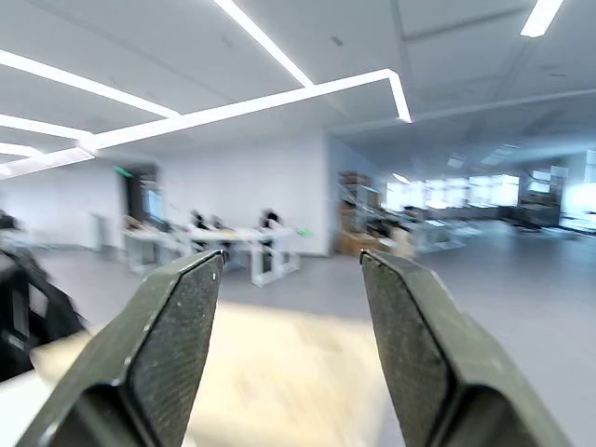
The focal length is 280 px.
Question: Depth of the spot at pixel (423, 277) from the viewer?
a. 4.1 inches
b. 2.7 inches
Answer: b.

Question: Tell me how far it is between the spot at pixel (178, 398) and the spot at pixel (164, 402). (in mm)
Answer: 6 millimetres

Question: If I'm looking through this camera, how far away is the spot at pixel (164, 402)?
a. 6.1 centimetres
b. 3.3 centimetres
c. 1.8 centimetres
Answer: a.

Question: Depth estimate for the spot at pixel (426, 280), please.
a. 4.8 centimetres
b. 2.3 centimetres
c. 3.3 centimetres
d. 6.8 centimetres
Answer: d.

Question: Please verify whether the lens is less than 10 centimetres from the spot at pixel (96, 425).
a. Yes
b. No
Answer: a.

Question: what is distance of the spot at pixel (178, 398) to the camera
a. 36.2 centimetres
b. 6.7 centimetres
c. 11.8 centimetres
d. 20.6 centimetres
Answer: b.

